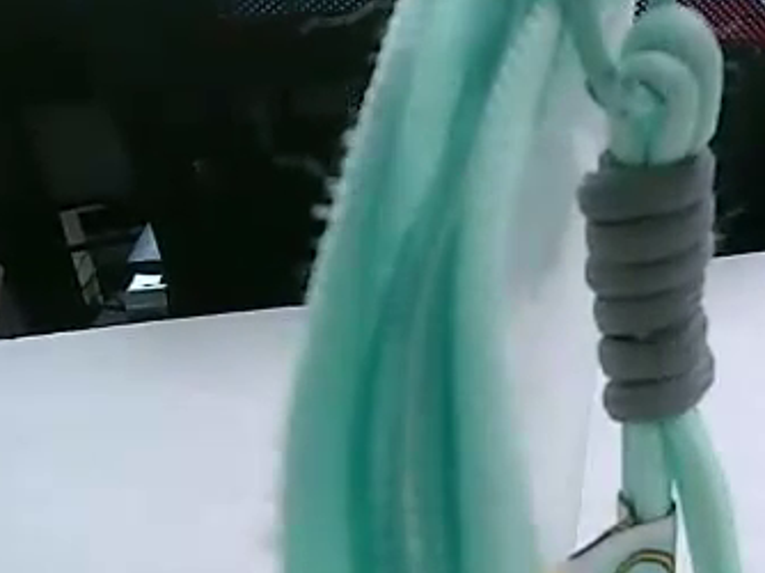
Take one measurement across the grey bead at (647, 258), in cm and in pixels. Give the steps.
Real size ~ 3.2 cm
Opposite edges: (646, 167), (651, 419)
Apparent size = sqrt((651 - 646)**2 + (419 - 167)**2) = 252 px
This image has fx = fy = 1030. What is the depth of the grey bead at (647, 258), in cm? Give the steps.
Depth = focal length * real size / apparent size = 1030 * 3.2 / 252 = 13.1 cm
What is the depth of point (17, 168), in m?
1.465
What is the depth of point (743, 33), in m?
0.591
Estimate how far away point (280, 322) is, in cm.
46.9
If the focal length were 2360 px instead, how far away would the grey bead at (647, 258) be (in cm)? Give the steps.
Depth = focal length * real size / apparent size = 2360 * 3.2 / 252 = 30.0 cm
